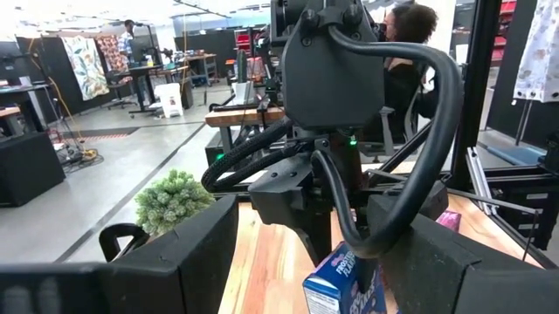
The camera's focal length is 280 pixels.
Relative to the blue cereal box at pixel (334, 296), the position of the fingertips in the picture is higher.
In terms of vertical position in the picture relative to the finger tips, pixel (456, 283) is further down.
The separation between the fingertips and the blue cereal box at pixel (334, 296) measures 154 mm.
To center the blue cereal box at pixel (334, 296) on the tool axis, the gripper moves 33 mm right and 128 mm down.
